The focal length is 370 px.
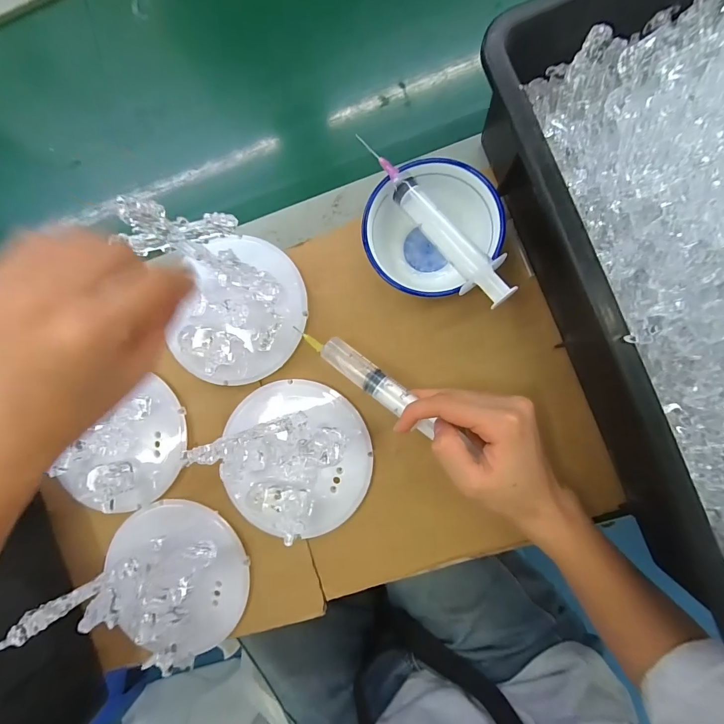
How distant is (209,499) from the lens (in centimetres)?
32.2

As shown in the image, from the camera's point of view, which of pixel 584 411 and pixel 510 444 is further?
pixel 584 411

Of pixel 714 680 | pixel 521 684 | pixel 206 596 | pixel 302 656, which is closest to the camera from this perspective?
pixel 714 680

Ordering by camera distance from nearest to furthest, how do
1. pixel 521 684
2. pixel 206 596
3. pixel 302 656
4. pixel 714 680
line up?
pixel 714 680, pixel 206 596, pixel 521 684, pixel 302 656

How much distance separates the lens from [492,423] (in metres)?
0.23

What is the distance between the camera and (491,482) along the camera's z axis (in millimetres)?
225

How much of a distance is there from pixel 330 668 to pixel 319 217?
1.556ft

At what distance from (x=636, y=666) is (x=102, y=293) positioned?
1.301 ft

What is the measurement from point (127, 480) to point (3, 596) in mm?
126

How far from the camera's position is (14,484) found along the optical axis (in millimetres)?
174

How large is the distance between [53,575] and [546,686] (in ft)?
1.56

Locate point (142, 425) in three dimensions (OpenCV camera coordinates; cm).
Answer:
(-19.4, 5.7, 32.3)

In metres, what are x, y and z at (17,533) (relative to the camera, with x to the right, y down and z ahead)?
(-0.294, 0.146, 0.311)

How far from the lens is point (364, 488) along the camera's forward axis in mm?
309

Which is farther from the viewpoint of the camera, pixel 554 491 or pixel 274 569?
pixel 274 569

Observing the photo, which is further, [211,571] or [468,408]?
[211,571]

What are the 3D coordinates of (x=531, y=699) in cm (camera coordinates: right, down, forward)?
(16.2, 32.2, 34.8)

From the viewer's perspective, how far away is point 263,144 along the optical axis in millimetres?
969

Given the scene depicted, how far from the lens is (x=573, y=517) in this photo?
245 mm

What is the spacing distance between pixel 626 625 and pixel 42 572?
0.47m

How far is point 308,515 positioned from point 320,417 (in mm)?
83

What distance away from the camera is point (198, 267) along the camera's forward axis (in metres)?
0.30

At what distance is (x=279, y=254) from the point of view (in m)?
0.32
